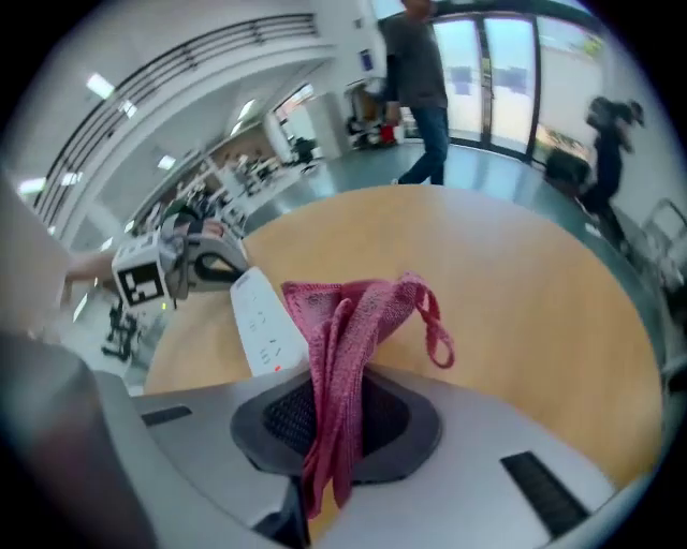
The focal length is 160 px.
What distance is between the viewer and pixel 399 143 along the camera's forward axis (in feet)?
9.088

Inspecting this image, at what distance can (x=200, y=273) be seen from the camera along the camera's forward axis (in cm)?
21.1

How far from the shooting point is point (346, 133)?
10.960 feet

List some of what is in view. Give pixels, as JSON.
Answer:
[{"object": "cloth", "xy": [344, 344]}, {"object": "strip", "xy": [263, 323]}]
